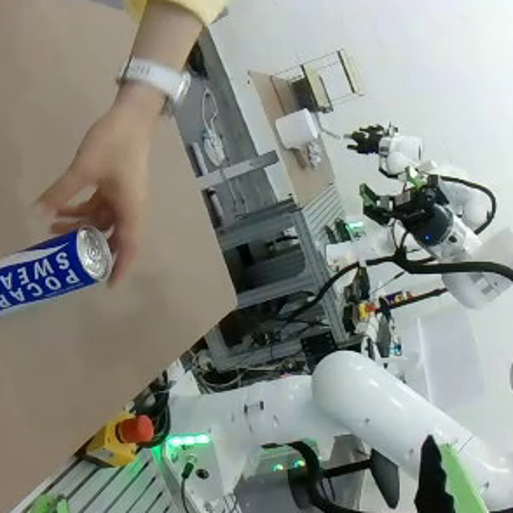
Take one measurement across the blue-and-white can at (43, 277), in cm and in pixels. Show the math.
Actual size ≈ 4.8 cm
Edges: (34, 247), (50, 297)
Size in the image = √((50 - 34)² + (297 - 247)²) = 52 px
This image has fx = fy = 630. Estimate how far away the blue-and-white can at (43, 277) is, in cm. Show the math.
Distance = focal length · actual size / size in the image = 630 · 4.8 / 52 = 58.2 cm
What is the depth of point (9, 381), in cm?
59.9
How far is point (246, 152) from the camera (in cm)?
488.4
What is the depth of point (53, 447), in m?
0.63
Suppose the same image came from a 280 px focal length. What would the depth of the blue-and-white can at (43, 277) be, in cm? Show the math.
Distance = focal length · actual size / size in the image = 280 · 4.8 / 52 = 25.8 cm
